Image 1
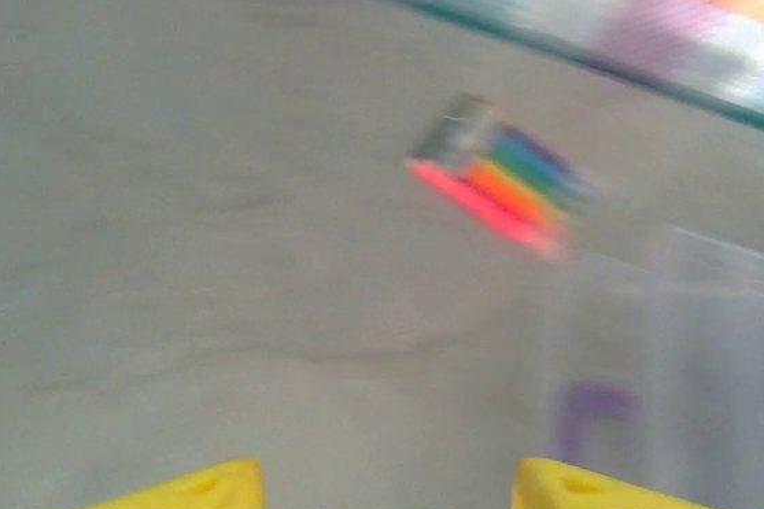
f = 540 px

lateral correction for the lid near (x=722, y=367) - Right
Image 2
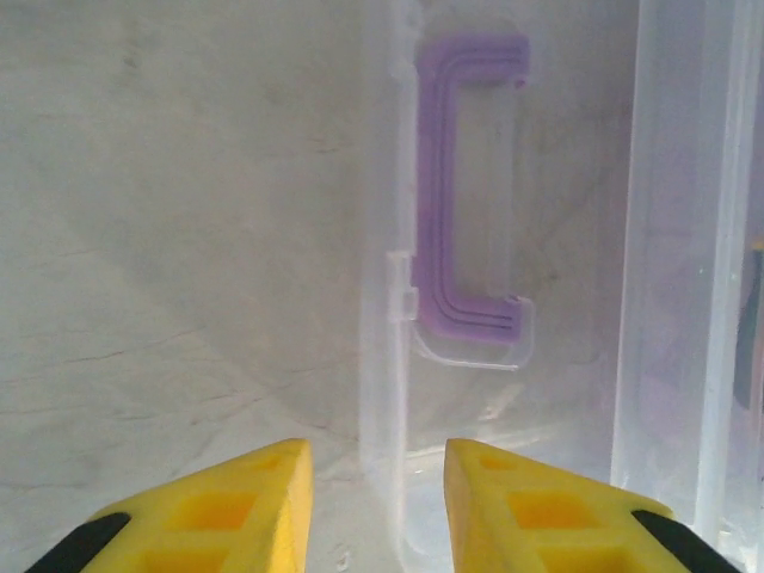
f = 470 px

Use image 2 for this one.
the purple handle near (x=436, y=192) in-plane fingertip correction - Right 2.5 centimeters and up 2.2 centimeters
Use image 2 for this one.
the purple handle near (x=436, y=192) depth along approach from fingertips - 12.6 centimeters
